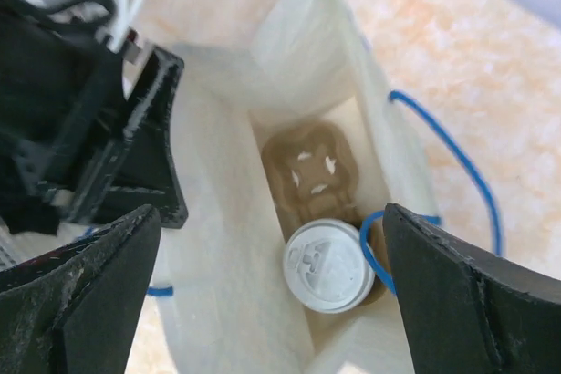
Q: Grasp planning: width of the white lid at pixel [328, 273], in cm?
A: 7.8 cm
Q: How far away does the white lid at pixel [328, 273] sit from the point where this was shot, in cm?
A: 38.0 cm
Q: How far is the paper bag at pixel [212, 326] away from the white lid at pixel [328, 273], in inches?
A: 5.4 in
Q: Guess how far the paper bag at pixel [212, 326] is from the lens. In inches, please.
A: 11.0 in
